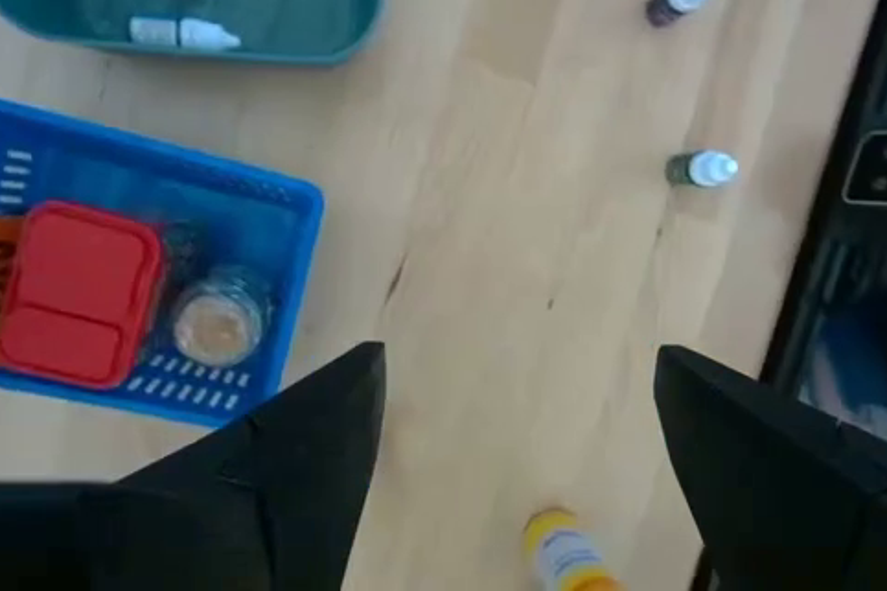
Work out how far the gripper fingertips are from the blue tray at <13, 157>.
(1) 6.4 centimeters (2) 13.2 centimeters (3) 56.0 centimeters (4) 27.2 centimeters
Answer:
4
